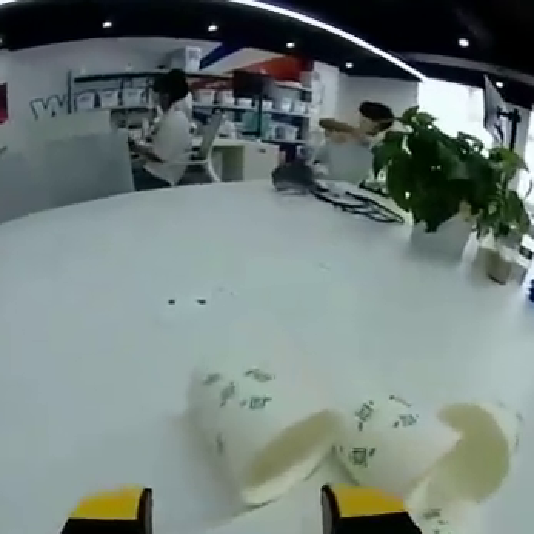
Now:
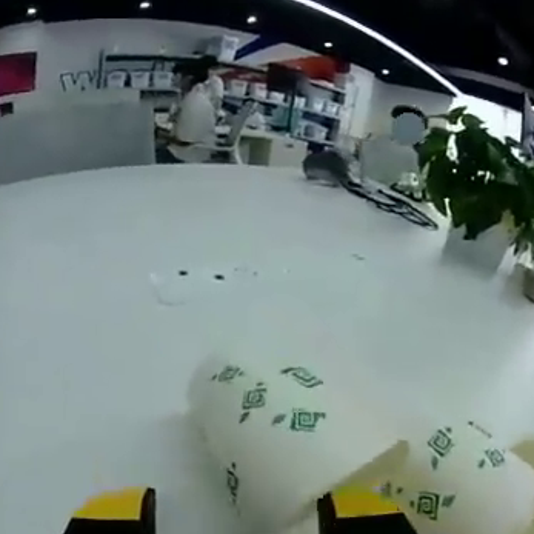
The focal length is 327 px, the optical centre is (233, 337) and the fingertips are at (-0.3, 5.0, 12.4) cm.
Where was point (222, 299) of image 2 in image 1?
[205, 318]
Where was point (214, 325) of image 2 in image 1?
[200, 341]
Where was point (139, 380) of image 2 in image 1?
[144, 390]
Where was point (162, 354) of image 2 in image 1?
[160, 368]
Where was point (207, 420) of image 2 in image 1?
[201, 416]
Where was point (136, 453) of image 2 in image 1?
[142, 451]
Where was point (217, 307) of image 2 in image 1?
[202, 325]
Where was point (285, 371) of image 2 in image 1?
[248, 372]
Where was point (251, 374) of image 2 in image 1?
[226, 377]
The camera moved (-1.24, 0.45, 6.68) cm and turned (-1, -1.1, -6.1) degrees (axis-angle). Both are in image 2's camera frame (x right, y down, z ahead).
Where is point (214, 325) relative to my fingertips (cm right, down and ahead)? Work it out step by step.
Match in image 1: (200, 341)
Lens distortion: small
With the camera's turn undone = (200, 341) rotated by (1, 1.1, 6.1) degrees = (206, 332)
Disparity in x = 206 - 214 = -8 px, too small to triangulate
Depth ≈ 25.0 cm
Right of the camera = (x - centre x) * depth / focal length = (214 - 233) * 25.0 / 327 = -1.5 cm
Down from the camera = (y - centre y) * depth / focal length = (325 - 337) * 25.0 / 327 = -0.9 cm
Offset = (right, down, depth) - fingertips = (-1.5, -0.9, 25.0) - (-0.3, 5.0, 12.4) = (-1.2, -5.9, 12.6) cm
Would closing now pinch that exact spot? no
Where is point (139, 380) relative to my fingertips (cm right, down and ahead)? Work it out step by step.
Match in image 1: (144, 390)
Lens distortion: small
With the camera's turn undone = (144, 390) rotated by (1, 1.1, 6.1) degrees = (146, 375)
Disparity in x = 146 - 139 = 7 px, too small to triangulate
Depth ≈ 19.7 cm
Right of the camera ≈ -5.9 cm
Down from the camera ≈ 2.7 cm
Offset = (right, down, depth) - fingertips = (-5.9, 2.7, 19.7) - (-0.3, 5.0, 12.4) = (-5.6, -2.3, 7.3) cm
Would closing now pinch that exact spot? no
